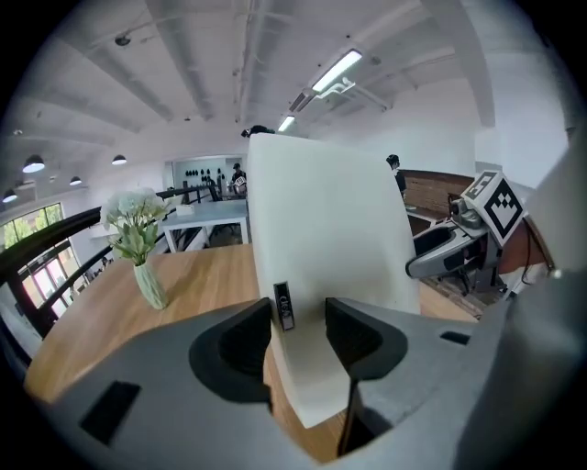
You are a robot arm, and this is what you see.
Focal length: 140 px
**Estimate how far from the lens the spot at x=304, y=233 is.**
About 10.7 cm.

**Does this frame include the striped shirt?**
Nope.

**Guess how far the white board is from the lens. Answer skip if you can't see it.**
About 11.9 cm.

